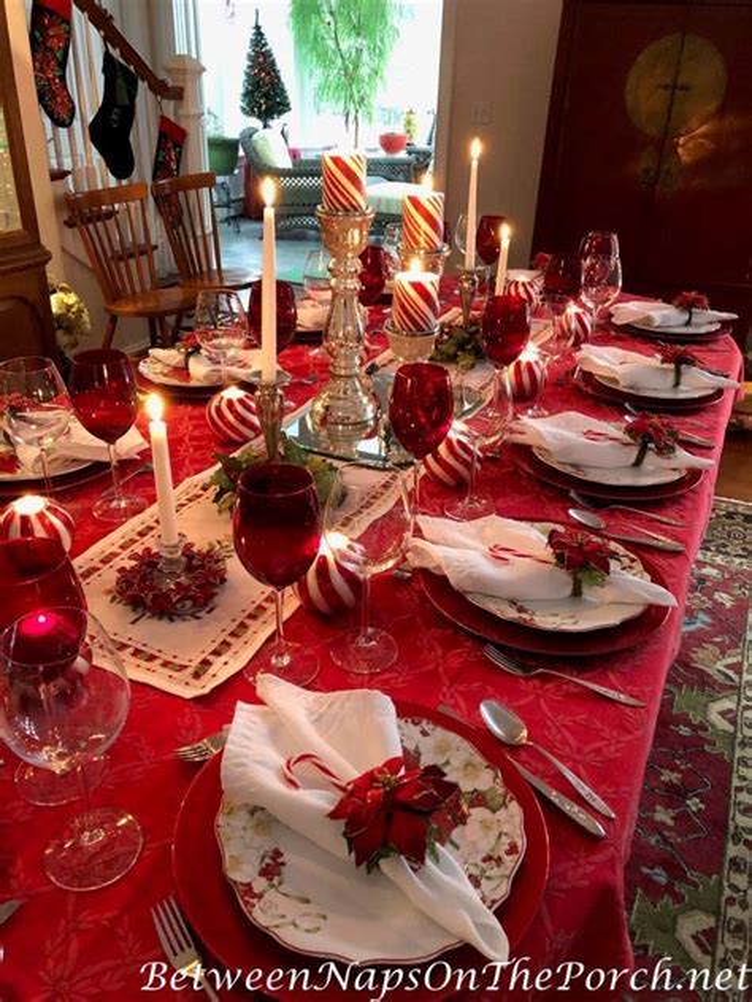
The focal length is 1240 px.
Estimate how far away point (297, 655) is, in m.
1.425
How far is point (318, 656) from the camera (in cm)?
143.0
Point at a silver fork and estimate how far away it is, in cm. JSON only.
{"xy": [578, 682], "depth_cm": 139.2}
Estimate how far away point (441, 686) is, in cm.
138.9
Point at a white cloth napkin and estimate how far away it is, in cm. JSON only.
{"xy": [308, 805], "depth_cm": 112.6}
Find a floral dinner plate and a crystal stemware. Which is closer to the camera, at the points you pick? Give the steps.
Floral dinner plate: pixel (338, 901), depth ≈ 108.3 cm
Crystal stemware: pixel (278, 551), depth ≈ 130.2 cm
Depths: 108.3 < 130.2
Answer: floral dinner plate
